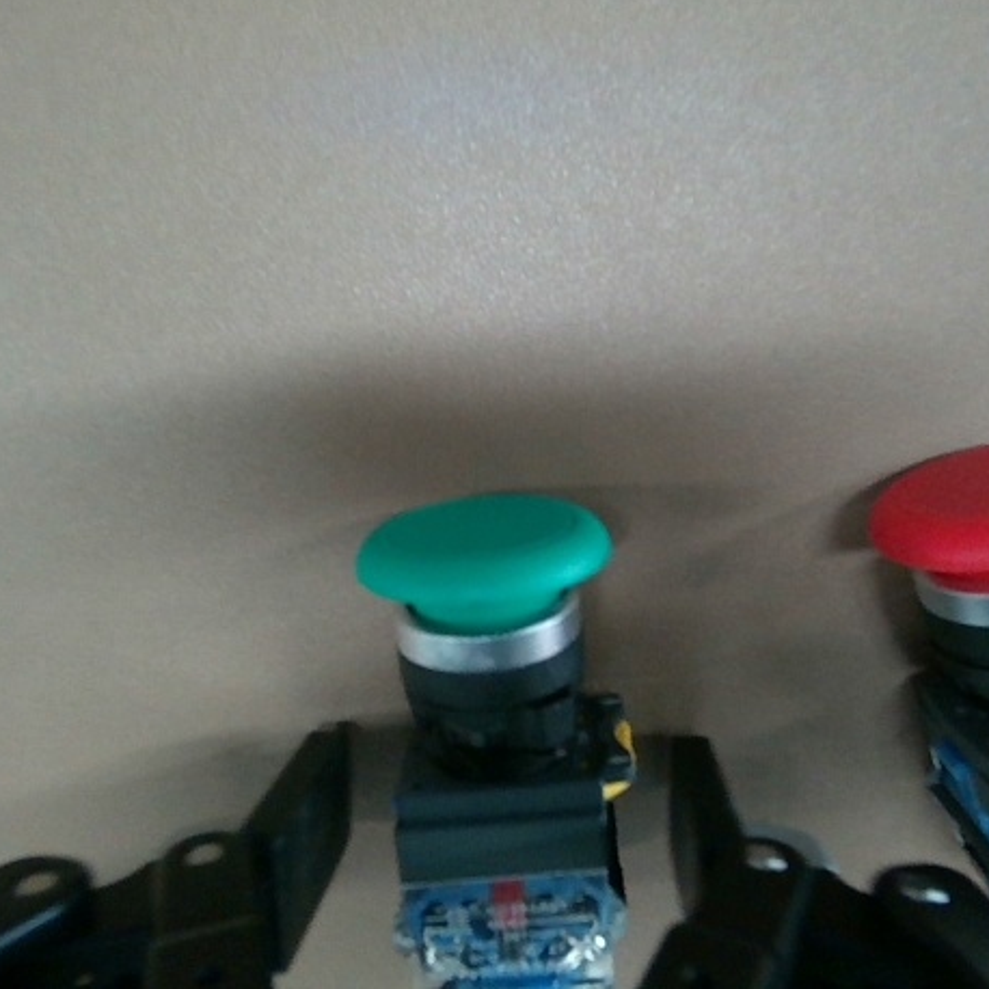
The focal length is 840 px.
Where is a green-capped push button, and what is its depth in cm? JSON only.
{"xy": [480, 562], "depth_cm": 12.6}
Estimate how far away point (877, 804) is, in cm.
15.8
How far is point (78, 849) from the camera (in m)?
0.157
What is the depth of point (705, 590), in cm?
15.0
